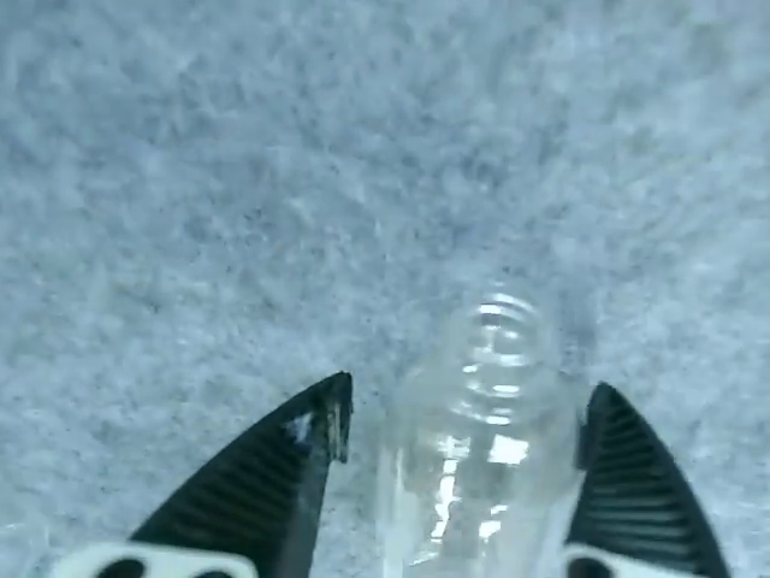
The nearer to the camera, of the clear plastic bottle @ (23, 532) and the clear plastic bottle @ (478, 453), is the clear plastic bottle @ (478, 453).
